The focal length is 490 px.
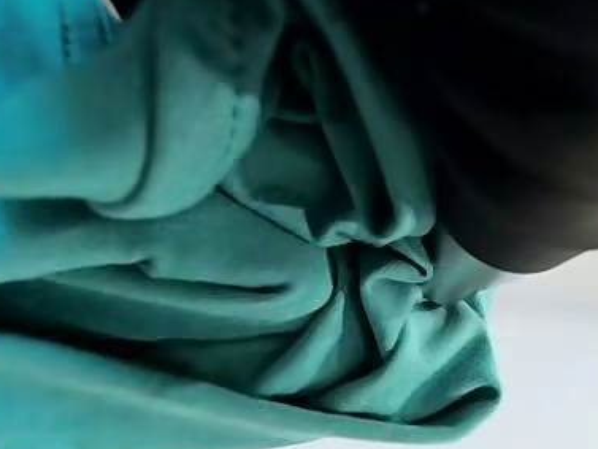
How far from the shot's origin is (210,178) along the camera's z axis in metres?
0.08

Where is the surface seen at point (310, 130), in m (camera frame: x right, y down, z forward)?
(0.002, -0.015, 0.084)

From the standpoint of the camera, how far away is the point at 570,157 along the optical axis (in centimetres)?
6.6

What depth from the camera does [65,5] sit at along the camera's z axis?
0.329 ft

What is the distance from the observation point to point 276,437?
91mm

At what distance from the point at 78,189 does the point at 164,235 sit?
0.044ft

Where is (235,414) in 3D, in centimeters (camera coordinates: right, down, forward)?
(-1.1, 3.4, 8.7)

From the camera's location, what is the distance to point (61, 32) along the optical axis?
3.81 inches

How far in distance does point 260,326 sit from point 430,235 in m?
0.03

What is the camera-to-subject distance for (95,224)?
0.276ft

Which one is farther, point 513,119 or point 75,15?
point 75,15

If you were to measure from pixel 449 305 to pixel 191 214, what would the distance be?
5.1 cm

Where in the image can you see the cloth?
(170, 260)

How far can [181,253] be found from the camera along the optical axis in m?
0.08

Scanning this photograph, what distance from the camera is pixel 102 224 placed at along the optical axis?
8.4 centimetres
